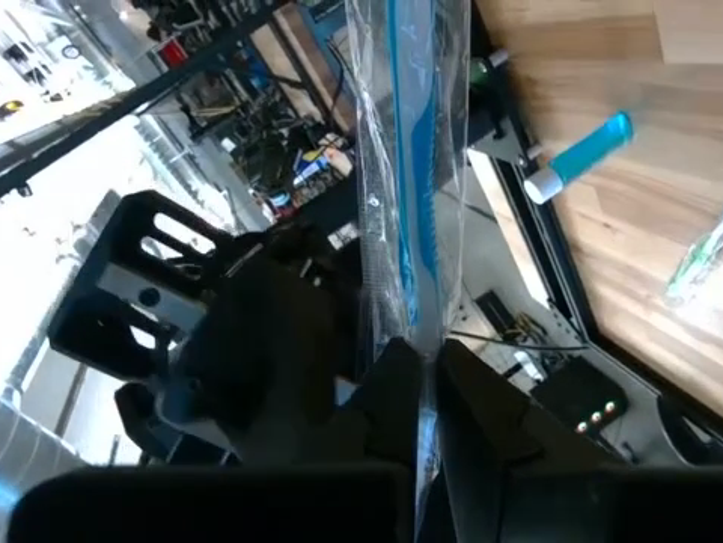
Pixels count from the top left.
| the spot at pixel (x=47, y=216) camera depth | 3.41 metres |
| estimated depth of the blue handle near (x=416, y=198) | 0.10 metres |
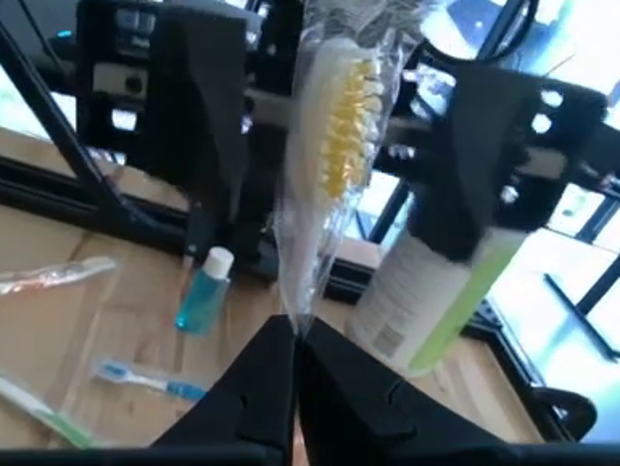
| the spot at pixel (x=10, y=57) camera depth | 0.47 metres |
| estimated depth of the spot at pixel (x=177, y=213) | 0.64 metres |
